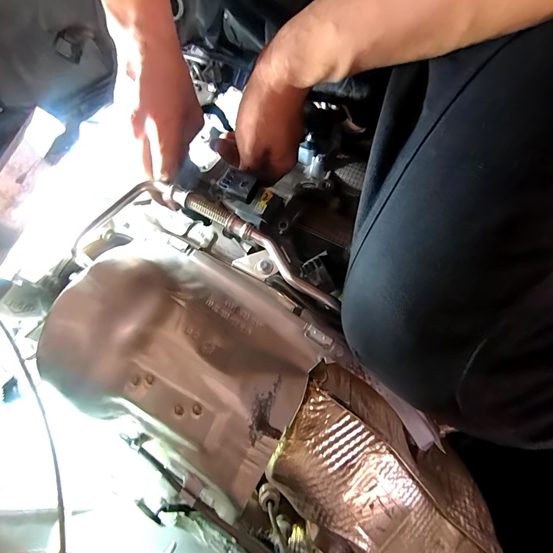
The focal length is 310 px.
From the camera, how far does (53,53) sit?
0.491 meters

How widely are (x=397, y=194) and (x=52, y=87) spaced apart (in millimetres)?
600

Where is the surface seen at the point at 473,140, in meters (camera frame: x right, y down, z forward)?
(0.112, -0.078, 0.184)

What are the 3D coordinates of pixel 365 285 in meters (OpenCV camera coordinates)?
(0.055, 0.006, 0.198)

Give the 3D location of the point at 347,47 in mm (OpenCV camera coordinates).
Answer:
(48, -157, 218)

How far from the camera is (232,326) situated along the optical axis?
0.790 ft

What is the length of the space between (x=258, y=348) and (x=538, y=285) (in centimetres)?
16.7

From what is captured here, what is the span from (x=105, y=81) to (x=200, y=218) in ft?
1.416

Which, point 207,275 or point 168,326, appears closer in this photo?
point 168,326

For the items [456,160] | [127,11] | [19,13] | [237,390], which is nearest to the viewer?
[456,160]

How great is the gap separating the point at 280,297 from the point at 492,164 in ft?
0.526

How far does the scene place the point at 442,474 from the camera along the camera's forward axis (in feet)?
0.942

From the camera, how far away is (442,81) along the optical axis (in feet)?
0.703

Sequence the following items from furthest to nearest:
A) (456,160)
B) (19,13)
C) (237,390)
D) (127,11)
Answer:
(19,13) → (127,11) → (237,390) → (456,160)

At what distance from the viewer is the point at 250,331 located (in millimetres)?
240

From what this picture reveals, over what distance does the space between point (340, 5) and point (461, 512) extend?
405 mm

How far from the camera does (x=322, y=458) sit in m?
0.215

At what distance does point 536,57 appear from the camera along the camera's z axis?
0.180 m

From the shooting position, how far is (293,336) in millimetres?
238

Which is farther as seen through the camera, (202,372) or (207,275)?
(207,275)

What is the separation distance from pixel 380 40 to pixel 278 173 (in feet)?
0.439

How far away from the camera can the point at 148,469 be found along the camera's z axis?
1.572ft

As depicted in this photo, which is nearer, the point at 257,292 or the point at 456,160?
the point at 456,160
